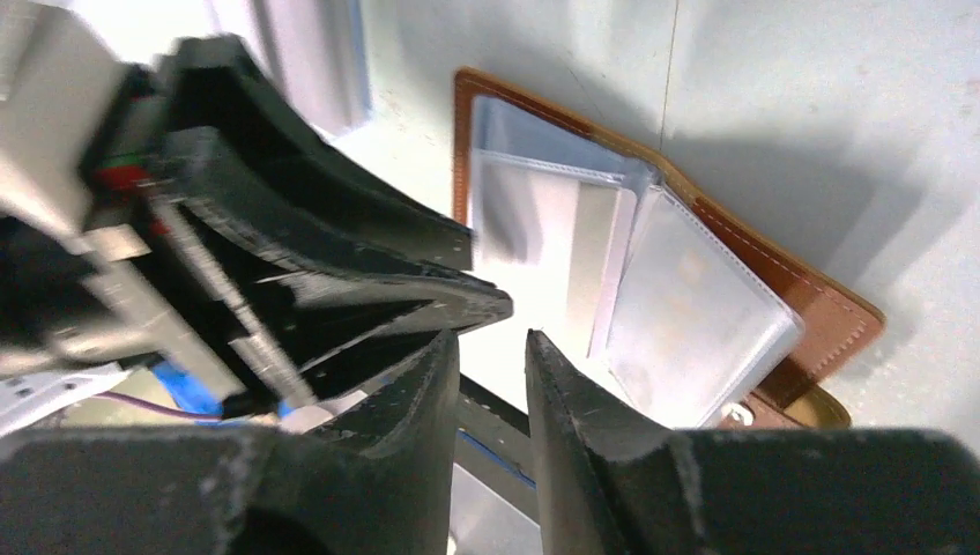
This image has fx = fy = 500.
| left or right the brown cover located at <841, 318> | right |
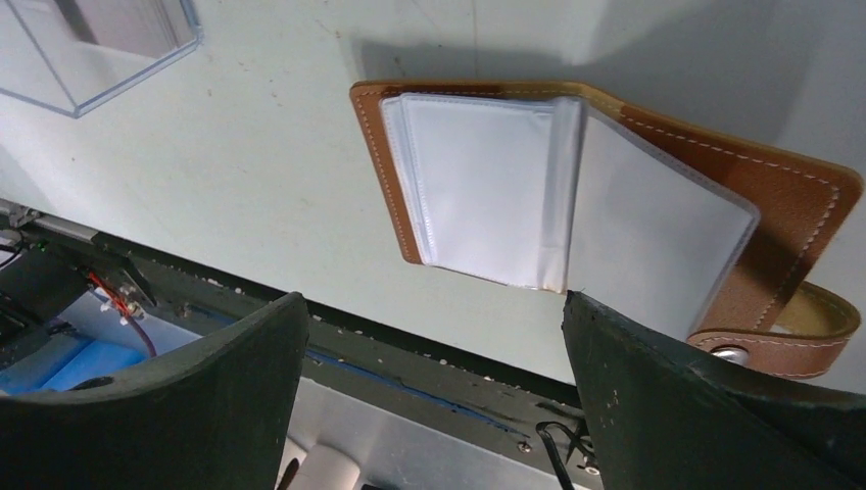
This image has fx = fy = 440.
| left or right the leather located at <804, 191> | right |
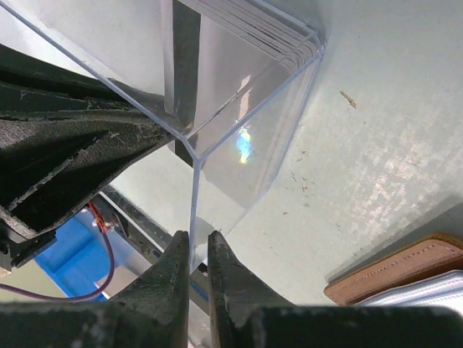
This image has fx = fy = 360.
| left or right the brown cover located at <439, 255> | right |
